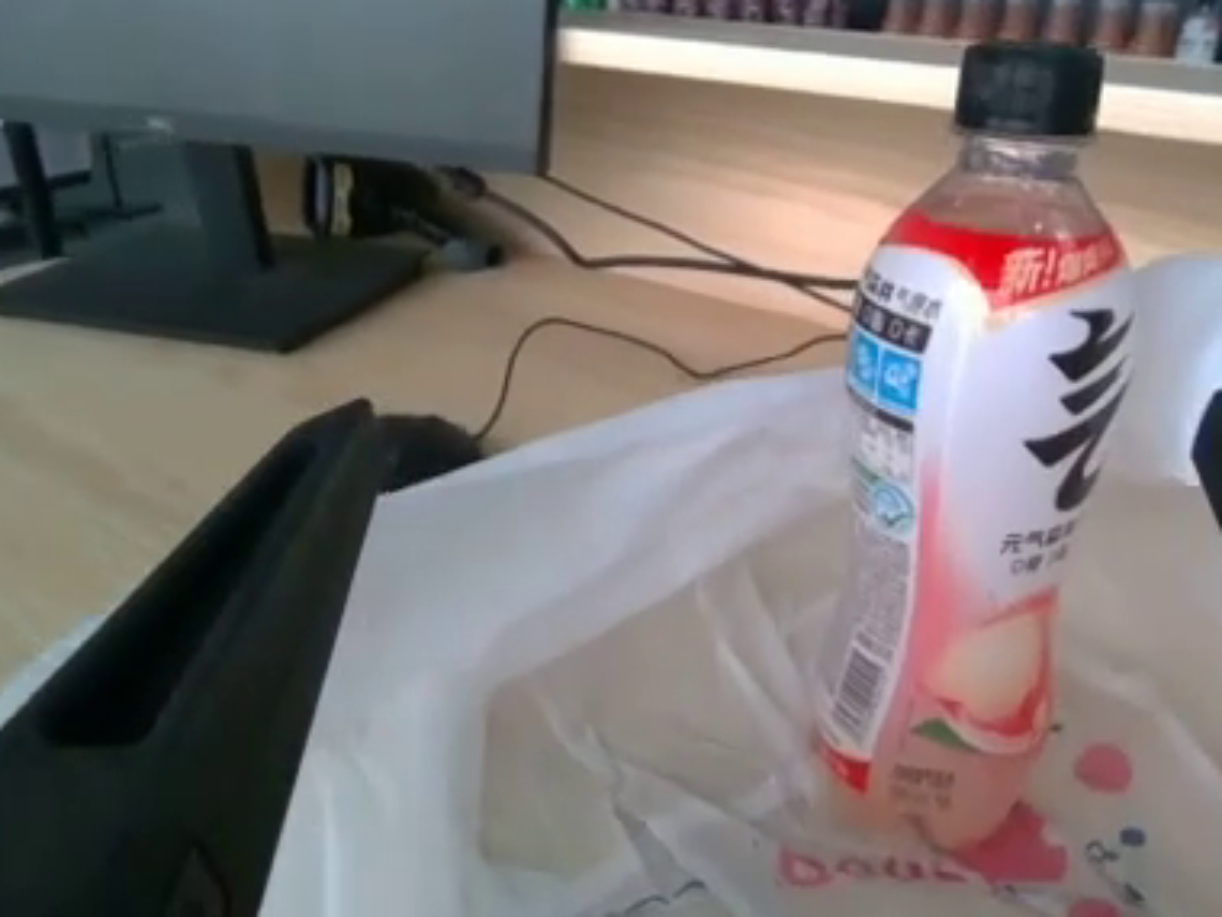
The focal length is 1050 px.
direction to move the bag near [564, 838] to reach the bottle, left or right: right
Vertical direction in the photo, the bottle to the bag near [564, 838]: down.
